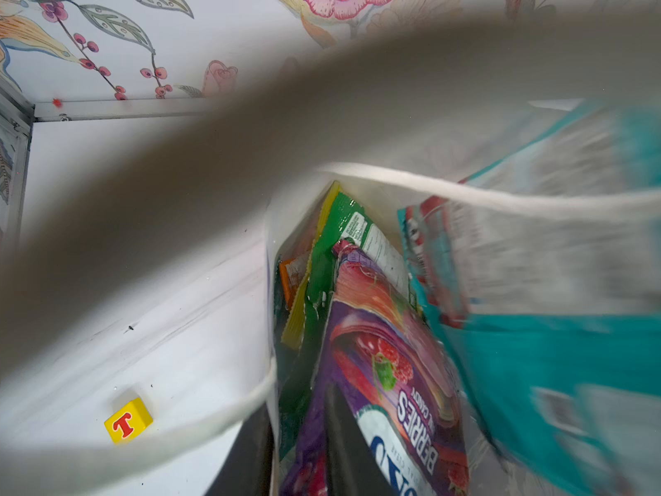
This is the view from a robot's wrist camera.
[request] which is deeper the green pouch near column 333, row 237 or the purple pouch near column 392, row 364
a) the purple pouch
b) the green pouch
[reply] b
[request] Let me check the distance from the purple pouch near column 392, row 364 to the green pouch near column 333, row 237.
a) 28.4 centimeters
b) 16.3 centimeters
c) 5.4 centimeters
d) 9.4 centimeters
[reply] d
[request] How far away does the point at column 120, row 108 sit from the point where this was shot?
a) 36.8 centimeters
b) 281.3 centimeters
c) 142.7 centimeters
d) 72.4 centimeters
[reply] a
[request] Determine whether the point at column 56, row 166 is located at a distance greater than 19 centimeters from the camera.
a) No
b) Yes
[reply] b
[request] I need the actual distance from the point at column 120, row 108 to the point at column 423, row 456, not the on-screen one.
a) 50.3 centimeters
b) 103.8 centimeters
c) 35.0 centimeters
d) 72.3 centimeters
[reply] a
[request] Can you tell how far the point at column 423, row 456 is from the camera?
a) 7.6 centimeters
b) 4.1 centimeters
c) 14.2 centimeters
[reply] c
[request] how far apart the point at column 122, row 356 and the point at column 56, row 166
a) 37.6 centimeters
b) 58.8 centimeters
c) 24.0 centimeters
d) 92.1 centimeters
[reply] c
